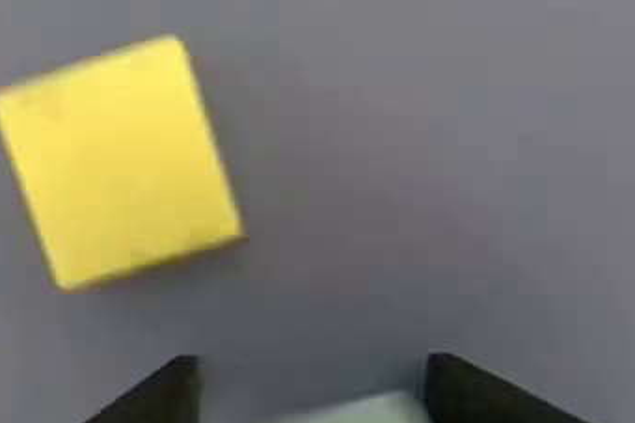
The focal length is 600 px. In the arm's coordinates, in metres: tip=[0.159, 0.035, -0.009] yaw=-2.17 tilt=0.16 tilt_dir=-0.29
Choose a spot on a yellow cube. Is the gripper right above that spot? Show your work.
Yellow cube: pixel (120, 163)
Going straight down, the gripper lands at: (308, 371)
Gap right in the picture ≈ -0.030 m
Gap up in the picture ≈ 0.039 m
Picture right, in the arm's axes = (cos(yaw), sin(yaw)) = (cos(-2.17), sin(-2.17)) = (-0.564, -0.826)
Picture up, in the arm's axes = (-sin(yaw), cos(yaw)) = (0.826, -0.564)
Move = gap right * picture right + gap up * picture up = -0.030 * (-0.564, -0.826) + 0.039 * (0.826, -0.564) = (0.049, 0.003) m
New position = tip + move = (0.159, 0.035) + (0.049, 0.003) = (0.208, 0.038) m
Length of the move = sqrt(0.049^2 + 0.003^2) = 0.049 m
Lined up (within 0.02 m)? 0.049 >= 0.02, so no
